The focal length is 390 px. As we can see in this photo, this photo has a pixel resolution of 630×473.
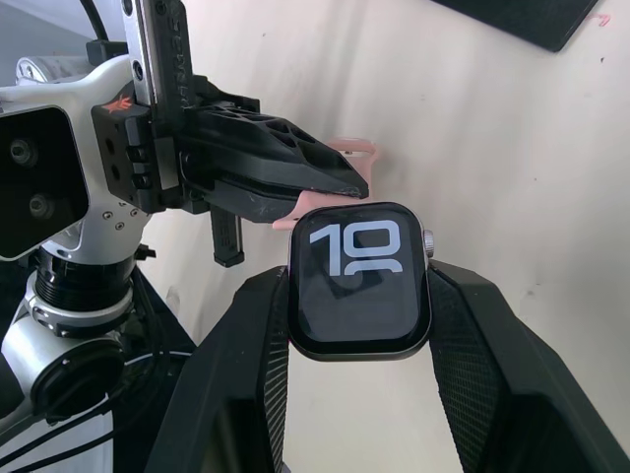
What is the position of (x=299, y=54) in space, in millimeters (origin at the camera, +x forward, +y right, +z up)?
(297, -11, 136)

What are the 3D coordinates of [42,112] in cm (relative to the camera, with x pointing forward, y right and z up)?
(11.8, -8.2, 3.7)

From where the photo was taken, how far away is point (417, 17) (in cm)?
21.0

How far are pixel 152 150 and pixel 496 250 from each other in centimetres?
13.7

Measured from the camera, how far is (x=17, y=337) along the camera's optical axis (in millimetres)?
245

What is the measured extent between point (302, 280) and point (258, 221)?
0.03 m

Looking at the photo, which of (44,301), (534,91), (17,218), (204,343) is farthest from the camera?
(44,301)

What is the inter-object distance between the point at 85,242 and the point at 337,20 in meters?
0.21

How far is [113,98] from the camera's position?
5.64 inches

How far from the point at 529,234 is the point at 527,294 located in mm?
23

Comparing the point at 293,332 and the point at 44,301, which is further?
the point at 44,301

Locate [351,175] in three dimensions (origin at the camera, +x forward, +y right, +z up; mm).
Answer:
(109, 10, 16)

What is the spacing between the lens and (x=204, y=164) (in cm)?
12.5

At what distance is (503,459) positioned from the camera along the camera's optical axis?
0.205 ft

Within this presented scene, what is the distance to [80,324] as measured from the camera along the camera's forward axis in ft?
0.81

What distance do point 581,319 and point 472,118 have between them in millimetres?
95

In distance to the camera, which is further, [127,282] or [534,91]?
[127,282]

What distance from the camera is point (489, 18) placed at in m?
0.17

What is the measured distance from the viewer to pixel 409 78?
0.686ft

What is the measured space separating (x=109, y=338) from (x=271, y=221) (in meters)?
0.21

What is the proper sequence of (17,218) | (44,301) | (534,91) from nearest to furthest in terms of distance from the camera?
(17,218)
(534,91)
(44,301)

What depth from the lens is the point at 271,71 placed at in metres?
0.33

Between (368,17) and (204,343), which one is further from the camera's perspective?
(368,17)
